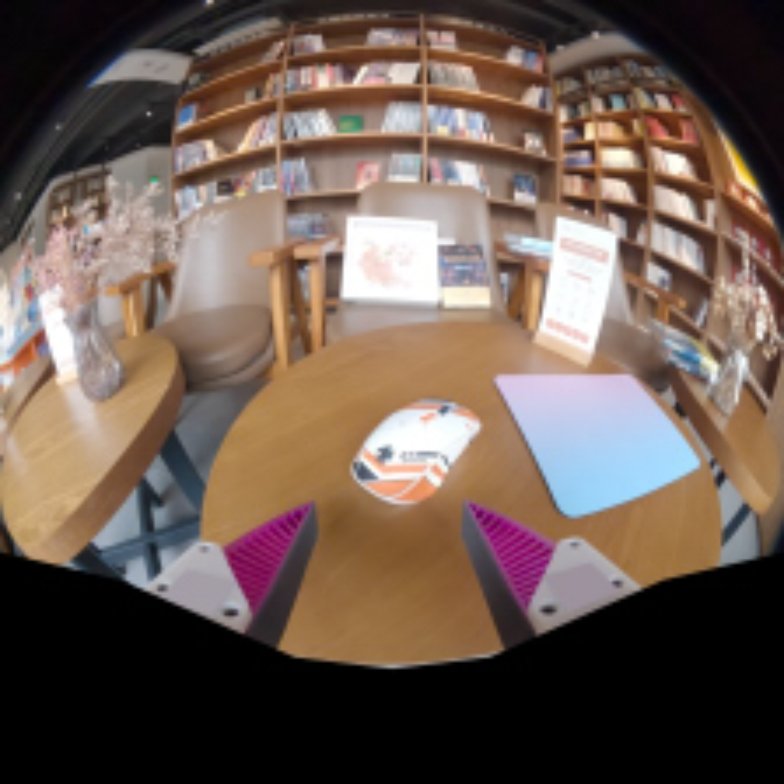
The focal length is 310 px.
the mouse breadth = 63 mm
